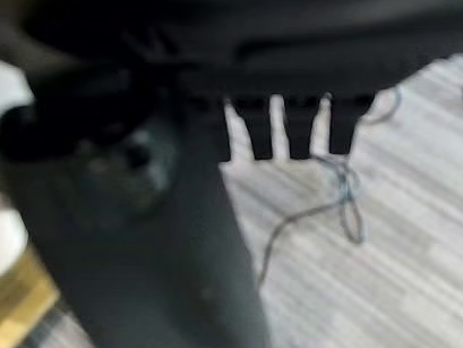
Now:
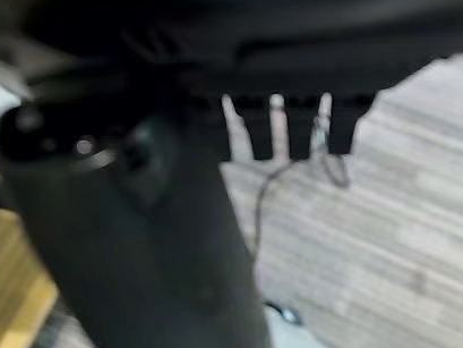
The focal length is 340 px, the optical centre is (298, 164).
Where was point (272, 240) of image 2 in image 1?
[277, 281]
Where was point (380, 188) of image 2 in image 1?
[392, 252]
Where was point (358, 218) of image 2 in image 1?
[365, 276]
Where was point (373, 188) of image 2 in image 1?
[384, 250]
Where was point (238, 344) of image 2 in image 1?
on the gripper
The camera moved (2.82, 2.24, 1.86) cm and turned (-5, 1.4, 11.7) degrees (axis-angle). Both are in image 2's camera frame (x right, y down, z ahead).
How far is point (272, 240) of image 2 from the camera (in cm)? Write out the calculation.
Match in image 1: (277, 281)
Lens distortion: small
With the camera's turn undone = (277, 281) rotated by (5, -1.4, -11.7) degrees = (290, 252)
Disparity in x = 290 - 272 = 18 px
Pixels from centre = 290 - 298 = -8 px
Depth = (focal length * move right - pixels from centre * move ahead) / disparity = (340 * 2.82 - (-8) * 1.86) / 18 = (958.8 - (-14.88)) / 18 = 973.68 / 18 = 54.1 cm
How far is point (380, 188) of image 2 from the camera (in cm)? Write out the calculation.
Match in image 1: (392, 252)
Lens distortion: small
With the camera's turn undone = (392, 252) rotated by (5, -1.4, -11.7) degrees = (394, 201)
Disparity in x = 394 - 380 = 14 px
Pixels from centre = 394 - 298 = 96 px
Depth = (focal length * move right - pixels from centre * move ahead) / disparity = (340 * 2.82 - 96 * 1.86) / 14 = (958.8 - 178.56) / 14 = 780.24 / 14 = 55.7 cm
